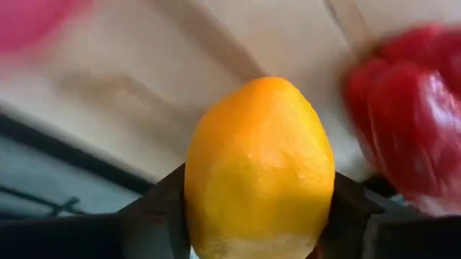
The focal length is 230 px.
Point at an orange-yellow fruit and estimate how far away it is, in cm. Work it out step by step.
Position in the image: (260, 165)
Edge pixels: (185, 167), (334, 167)
Apparent size = 334 − 185 = 149 px
Actual size ≈ 4.9 cm
Distance from the camera = focal length × actual size / apparent size = 230 × 4.9 / 149 = 7.6 cm
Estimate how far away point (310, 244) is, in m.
0.08
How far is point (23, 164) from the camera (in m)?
0.13
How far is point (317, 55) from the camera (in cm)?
10.5
